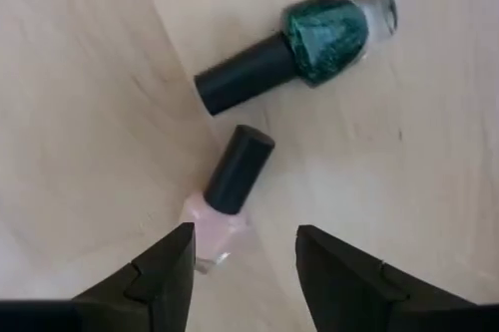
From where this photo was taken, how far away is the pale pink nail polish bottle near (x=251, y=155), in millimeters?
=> 111 millimeters
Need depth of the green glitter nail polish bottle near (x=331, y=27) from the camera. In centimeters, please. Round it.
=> 10 centimeters
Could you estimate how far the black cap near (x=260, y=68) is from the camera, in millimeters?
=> 105 millimeters
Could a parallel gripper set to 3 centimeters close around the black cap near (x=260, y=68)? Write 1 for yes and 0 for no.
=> 1
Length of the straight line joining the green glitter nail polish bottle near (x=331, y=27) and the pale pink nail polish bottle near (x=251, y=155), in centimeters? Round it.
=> 5 centimeters
